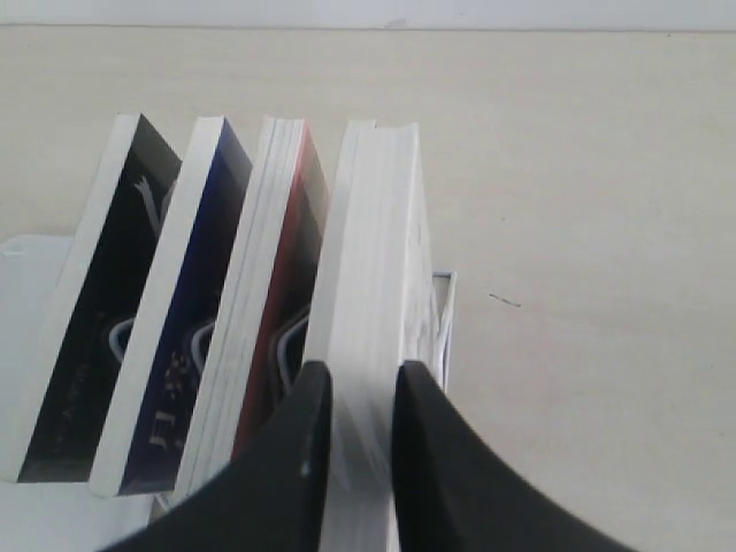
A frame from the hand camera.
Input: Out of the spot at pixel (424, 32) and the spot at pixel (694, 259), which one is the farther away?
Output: The spot at pixel (424, 32).
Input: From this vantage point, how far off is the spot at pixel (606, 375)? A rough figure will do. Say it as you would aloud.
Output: Thirty-seven centimetres.
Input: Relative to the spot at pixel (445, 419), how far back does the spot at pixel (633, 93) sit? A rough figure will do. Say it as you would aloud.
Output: Thirty-five centimetres.
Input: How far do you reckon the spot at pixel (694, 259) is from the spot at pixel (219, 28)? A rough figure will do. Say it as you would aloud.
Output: Forty-five centimetres.
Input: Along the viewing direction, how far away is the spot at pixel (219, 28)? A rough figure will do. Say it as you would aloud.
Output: Fifty-four centimetres.
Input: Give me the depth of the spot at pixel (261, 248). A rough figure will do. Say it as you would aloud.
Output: Twenty centimetres.
